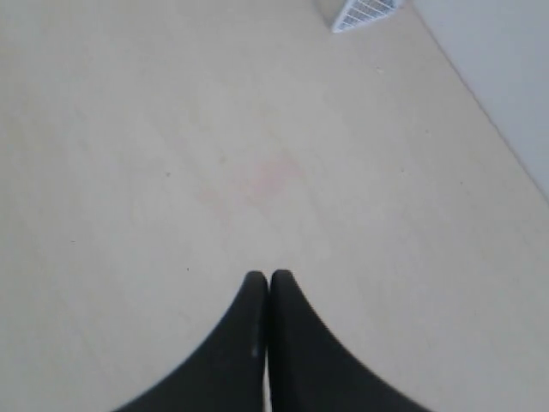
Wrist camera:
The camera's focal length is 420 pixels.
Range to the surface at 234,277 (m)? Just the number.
0.365
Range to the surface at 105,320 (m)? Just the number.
0.333
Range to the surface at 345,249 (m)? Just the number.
0.397
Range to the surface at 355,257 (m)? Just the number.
0.396
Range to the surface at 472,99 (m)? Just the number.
0.494
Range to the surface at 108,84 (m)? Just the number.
0.398
